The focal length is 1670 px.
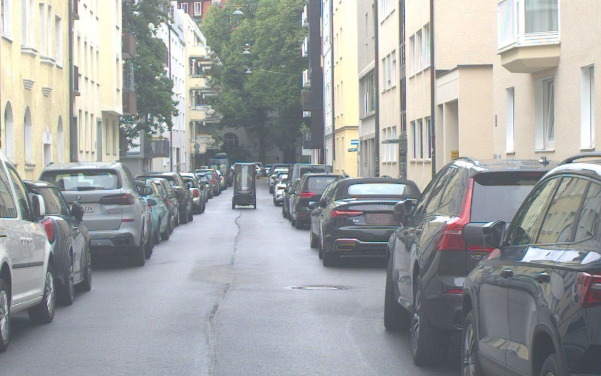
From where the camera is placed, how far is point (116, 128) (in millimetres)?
70782

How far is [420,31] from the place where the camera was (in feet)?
186

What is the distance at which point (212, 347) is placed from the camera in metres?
14.0

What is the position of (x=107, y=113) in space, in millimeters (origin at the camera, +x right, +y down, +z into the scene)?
(-7808, -2973, 67486)

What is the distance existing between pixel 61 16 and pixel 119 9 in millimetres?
20801

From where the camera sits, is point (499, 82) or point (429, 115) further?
point (429, 115)

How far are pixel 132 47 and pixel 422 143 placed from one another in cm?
2110

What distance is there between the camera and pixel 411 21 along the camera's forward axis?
60.1 metres

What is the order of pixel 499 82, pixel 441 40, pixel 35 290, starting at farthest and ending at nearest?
pixel 441 40 > pixel 499 82 > pixel 35 290

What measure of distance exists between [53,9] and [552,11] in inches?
899

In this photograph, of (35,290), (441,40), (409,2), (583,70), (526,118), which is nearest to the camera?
(35,290)

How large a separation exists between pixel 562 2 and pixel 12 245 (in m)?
18.1

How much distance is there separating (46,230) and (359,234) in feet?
34.9

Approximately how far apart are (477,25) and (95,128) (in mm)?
18601

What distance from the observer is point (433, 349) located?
41.7ft

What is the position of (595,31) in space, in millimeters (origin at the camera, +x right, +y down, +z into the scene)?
(4897, -2573, 27815)

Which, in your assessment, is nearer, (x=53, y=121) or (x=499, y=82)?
(x=499, y=82)

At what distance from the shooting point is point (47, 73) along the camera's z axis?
46957 millimetres

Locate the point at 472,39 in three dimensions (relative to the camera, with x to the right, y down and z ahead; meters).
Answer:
(4.88, -4.17, 47.47)

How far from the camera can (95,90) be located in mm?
59520

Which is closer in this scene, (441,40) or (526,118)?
(526,118)

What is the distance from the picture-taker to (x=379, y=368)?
13.0 meters

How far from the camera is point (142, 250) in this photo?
90.6 ft
